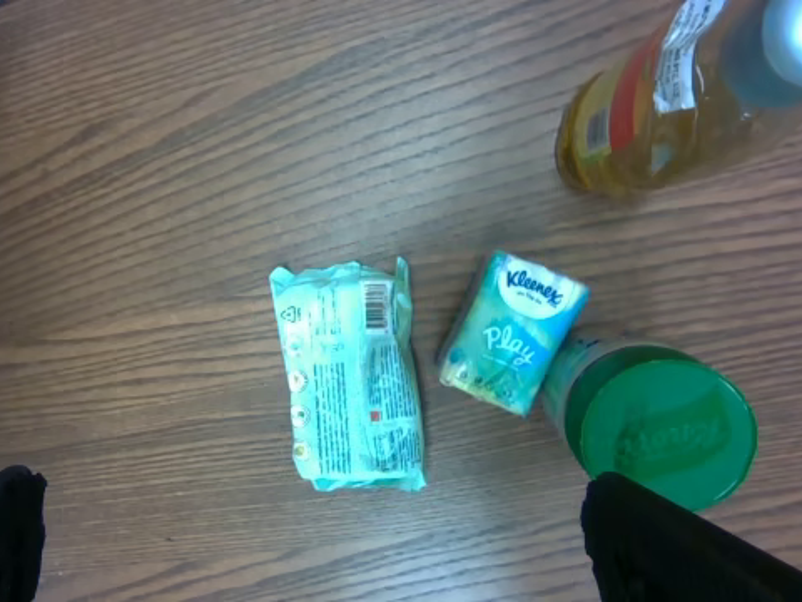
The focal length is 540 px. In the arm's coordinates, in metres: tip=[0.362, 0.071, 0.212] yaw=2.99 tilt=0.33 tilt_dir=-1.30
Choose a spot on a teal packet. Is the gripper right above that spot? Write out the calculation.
Teal packet: pixel (343, 306)
Where the gripper would land: (380, 318)
Offset right in the image ~ -0.020 m
Offset up in the image ~ 0.006 m
Image right, in the arm's axes = (cos(yaw), sin(yaw)) = (cos(2.99), sin(2.99)) = (-0.989, 0.151)
Image up, in the arm's axes = (-sin(yaw), cos(yaw)) = (-0.151, -0.989)
Move = offset right * image right + offset up * image up = -0.020 * (-0.989, 0.151) + 0.006 * (-0.151, -0.989) = (0.019, -0.009) m
Target = tip + move = (0.362, 0.071) + (0.019, -0.009) = (0.381, 0.062) m
Distance to move = sqrt(0.019**2 + (-0.009)**2) = 0.021 m
Lined up (within 0.02 m)? 0.021 >= 0.02, so no
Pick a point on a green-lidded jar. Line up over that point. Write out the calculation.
Green-lidded jar: pixel (652, 417)
Where the gripper would land: (380, 318)
Offset right in the image ~ 0.111 m
Offset up in the image ~ -0.026 m
Image right, in the arm's axes = (cos(yaw), sin(yaw)) = (cos(2.99), sin(2.99)) = (-0.989, 0.151)
Image up, in the arm's axes = (-sin(yaw), cos(yaw)) = (-0.151, -0.989)
Move = offset right * image right + offset up * image up = 0.111 * (-0.989, 0.151) + (-0.026) * (-0.151, -0.989) = (-0.106, 0.042) m
Target = tip + move = (0.362, 0.071) + (-0.106, 0.042) = (0.256, 0.113) m
Distance to move = sqrt((-0.106)**2 + 0.042**2) = 0.114 m
Already lined up (within 0.02 m)? 0.114 >= 0.02, so no
